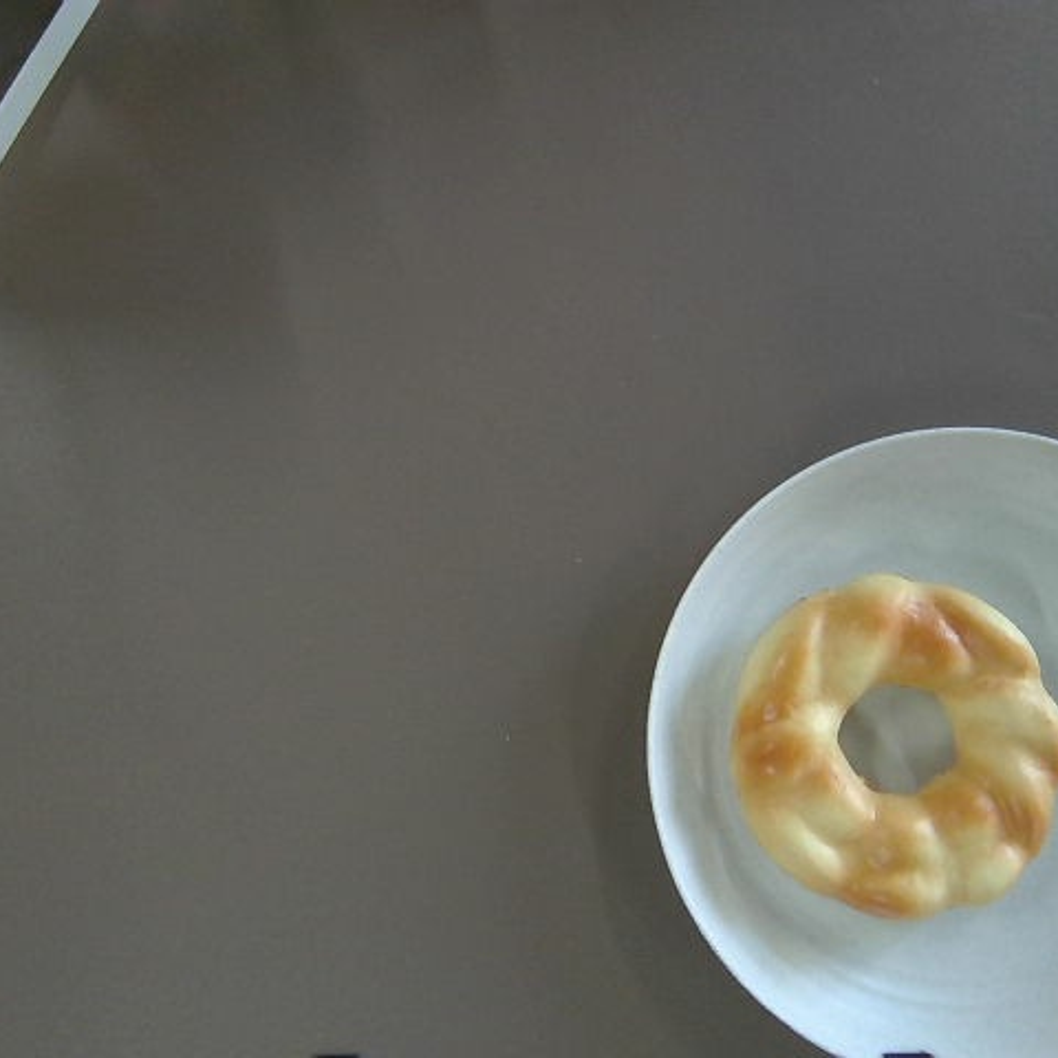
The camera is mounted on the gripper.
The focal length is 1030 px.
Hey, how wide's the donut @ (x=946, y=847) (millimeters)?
98 millimetres, roughly.
